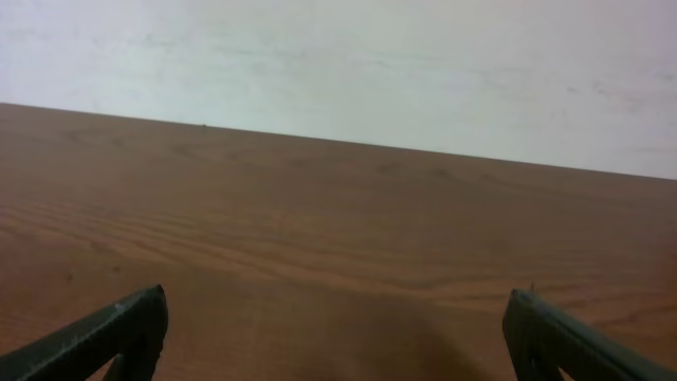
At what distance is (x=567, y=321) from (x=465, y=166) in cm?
52.1

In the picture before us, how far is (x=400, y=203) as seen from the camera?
1.497ft

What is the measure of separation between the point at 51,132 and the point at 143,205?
31.6 centimetres

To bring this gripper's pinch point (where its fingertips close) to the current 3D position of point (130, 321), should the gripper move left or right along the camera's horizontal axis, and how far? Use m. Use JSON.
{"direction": "left", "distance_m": 0.047}

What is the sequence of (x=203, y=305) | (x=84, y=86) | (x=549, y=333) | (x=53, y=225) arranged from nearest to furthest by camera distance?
(x=549, y=333)
(x=203, y=305)
(x=53, y=225)
(x=84, y=86)

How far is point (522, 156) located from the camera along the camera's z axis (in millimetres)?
589

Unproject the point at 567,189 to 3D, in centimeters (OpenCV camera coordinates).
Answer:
(35.3, 0.2, 51.8)

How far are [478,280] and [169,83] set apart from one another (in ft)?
1.949

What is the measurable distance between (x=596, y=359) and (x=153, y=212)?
1.418ft

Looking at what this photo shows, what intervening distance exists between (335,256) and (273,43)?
38.1 centimetres

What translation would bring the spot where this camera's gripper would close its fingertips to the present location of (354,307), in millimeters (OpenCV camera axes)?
(18, 71, 211)

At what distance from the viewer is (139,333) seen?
83mm

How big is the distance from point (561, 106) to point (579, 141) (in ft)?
0.236

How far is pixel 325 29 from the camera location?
1.767 feet

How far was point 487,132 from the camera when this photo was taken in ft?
1.900

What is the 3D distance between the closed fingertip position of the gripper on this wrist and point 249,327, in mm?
214

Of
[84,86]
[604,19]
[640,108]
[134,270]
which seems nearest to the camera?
[134,270]

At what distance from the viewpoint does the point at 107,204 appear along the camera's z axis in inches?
16.21

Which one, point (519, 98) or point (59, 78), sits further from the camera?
point (59, 78)

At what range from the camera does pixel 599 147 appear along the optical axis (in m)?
0.564

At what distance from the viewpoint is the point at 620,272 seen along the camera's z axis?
1.206 ft

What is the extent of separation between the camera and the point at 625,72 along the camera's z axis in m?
0.507

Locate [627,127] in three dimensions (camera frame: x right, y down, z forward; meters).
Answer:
(0.466, -0.097, 0.542)

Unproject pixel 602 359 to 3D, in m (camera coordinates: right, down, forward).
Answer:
(0.049, 0.031, 0.062)

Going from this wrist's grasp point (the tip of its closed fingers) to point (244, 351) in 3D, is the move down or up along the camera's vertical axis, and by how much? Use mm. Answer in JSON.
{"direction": "down", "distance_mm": 90}

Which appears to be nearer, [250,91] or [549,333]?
[549,333]

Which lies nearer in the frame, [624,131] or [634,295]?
[634,295]
